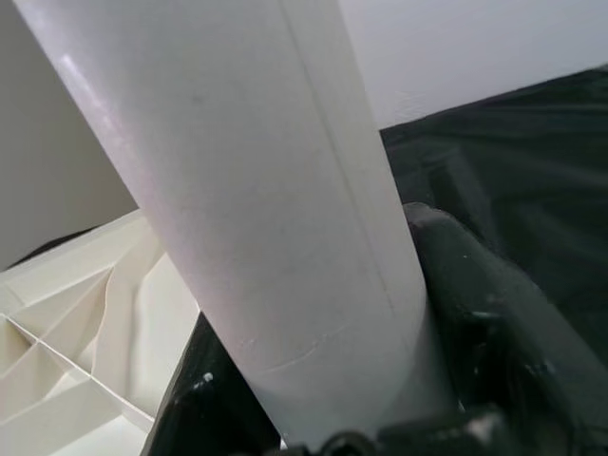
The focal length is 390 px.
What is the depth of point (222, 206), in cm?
6.0
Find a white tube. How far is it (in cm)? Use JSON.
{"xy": [226, 111], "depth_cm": 6.1}
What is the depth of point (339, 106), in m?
0.07
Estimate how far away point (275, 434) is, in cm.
6.8
